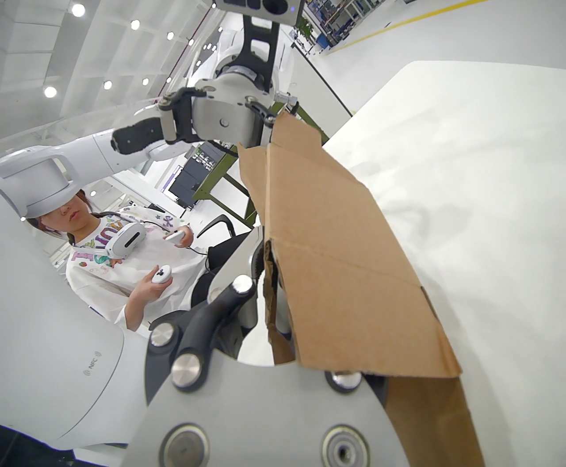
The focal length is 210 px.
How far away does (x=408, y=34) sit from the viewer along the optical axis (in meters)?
1.697

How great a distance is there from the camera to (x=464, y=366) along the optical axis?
0.492ft

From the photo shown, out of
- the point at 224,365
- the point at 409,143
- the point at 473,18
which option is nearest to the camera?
the point at 224,365

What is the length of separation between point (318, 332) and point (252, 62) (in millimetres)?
252

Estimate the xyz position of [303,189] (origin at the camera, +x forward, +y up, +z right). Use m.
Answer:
(0.108, 0.017, 0.012)

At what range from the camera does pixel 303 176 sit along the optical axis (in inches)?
4.55

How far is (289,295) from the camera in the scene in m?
0.065

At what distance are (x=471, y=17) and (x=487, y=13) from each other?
11.1 centimetres

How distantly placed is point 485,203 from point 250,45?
0.287m

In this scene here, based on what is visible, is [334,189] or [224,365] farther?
[334,189]

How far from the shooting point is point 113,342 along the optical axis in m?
0.368

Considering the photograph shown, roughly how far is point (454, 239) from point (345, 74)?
2773mm

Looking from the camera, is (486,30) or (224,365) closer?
(224,365)

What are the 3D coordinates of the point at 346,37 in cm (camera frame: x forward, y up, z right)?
(311.0, 286.3, 104.5)

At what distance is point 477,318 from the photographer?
0.529 ft

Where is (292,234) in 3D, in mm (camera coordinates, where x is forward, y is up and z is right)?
(83, -5, 5)

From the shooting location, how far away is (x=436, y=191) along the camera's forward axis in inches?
9.96

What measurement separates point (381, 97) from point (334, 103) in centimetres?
81.9

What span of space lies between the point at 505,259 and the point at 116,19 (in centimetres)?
618.1

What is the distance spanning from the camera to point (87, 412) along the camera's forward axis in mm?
291

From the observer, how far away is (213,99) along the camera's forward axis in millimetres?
176

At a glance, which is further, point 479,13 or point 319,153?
point 479,13

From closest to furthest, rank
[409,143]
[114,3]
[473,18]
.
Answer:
[409,143]
[473,18]
[114,3]
